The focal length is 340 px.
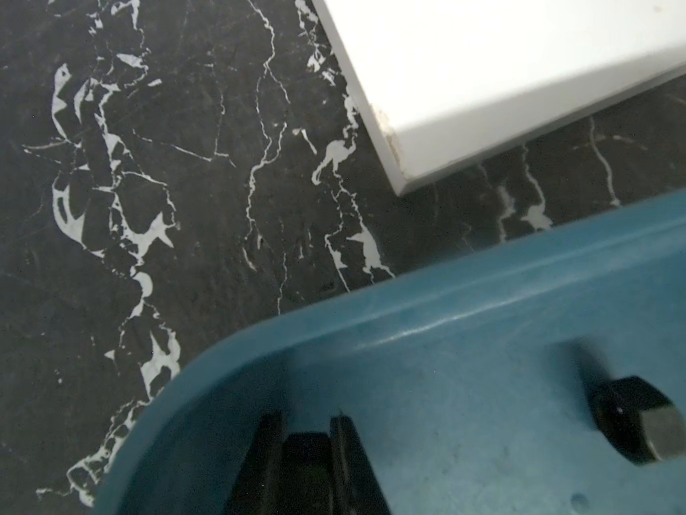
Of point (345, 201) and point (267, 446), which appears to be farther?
point (345, 201)

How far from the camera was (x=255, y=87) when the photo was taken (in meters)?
0.139

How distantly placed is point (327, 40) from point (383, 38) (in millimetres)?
29

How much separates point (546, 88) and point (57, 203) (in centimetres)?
19.9

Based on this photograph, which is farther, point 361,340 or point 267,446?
point 361,340

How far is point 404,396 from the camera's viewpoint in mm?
125

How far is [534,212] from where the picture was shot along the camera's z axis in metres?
0.136

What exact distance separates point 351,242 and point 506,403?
0.076 meters

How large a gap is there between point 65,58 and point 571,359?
0.781 ft

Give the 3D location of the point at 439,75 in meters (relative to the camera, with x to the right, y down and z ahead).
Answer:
(0.035, -0.063, 0.126)

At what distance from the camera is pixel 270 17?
0.467ft

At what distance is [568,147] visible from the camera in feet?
0.456

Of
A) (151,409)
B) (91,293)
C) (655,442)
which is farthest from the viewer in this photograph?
(91,293)

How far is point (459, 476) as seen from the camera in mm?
123

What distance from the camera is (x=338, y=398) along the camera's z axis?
0.406ft

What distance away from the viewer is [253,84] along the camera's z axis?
13.9 cm

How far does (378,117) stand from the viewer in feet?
0.403

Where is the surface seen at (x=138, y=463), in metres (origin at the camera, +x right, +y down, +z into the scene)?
(-0.039, 0.037, 0.063)

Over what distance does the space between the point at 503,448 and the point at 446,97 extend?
0.383 ft

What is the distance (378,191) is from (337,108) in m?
0.038

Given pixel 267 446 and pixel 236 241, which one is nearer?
pixel 267 446

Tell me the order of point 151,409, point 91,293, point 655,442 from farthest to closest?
point 91,293 → point 655,442 → point 151,409

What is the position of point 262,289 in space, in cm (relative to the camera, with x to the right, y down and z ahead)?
(-3.2, 1.1, 13.0)
